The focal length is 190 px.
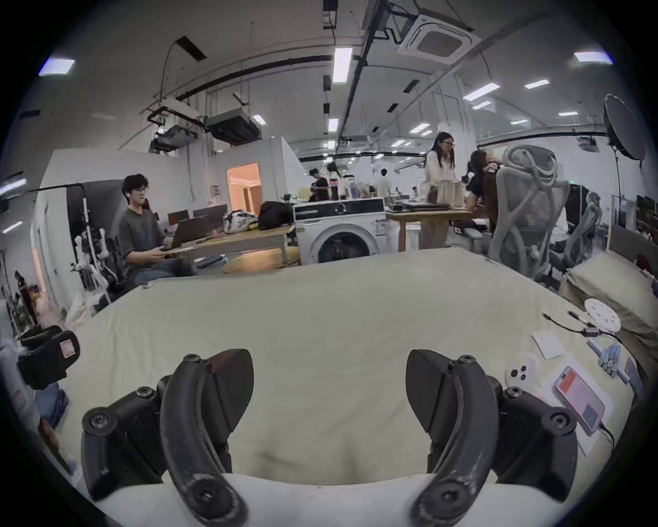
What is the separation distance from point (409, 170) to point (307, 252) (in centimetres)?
723.4

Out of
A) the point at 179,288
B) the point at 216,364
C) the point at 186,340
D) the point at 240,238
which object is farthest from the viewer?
the point at 240,238

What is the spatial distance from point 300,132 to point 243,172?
292.4 centimetres

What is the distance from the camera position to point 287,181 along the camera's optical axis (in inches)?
219.72

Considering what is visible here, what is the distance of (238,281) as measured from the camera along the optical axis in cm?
82.5

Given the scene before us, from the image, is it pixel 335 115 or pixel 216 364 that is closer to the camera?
pixel 216 364

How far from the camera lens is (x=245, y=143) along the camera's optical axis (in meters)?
4.98

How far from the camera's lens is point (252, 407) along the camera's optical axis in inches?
9.65

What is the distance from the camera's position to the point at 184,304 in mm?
618

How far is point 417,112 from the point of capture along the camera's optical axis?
5131 mm

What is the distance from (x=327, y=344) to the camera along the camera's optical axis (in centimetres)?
39.1

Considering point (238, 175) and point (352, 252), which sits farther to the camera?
point (238, 175)

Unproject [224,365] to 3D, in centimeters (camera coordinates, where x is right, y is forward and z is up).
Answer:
(-4.2, 6.4, -4.1)

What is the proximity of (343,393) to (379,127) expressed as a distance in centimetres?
887.3

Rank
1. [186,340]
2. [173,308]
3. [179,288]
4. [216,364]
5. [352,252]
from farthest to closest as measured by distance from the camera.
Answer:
[352,252], [179,288], [173,308], [186,340], [216,364]

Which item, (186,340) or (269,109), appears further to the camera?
(269,109)

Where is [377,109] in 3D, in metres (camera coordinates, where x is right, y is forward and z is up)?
(1.908, 5.982, 6.098)

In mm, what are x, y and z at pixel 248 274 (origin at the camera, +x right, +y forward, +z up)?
(-395, 908, -53)

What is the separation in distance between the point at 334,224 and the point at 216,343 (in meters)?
0.96

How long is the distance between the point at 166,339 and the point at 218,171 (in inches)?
252.33

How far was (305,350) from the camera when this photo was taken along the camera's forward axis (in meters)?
0.38

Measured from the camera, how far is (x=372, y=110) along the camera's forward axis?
237.44 inches

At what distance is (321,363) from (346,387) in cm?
7.6
